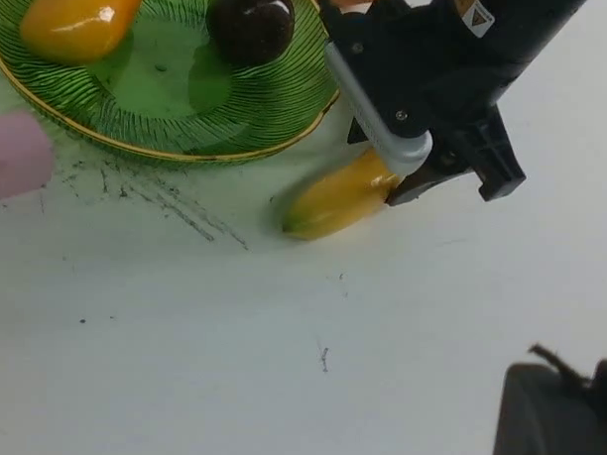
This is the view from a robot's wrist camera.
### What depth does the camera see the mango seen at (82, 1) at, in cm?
56.4cm

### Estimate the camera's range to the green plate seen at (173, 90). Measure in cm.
60.3cm

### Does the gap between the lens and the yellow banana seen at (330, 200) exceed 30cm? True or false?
true

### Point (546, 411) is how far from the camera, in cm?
10.5cm

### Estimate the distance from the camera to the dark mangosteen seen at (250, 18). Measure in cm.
60.0cm

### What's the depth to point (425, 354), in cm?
55.6cm

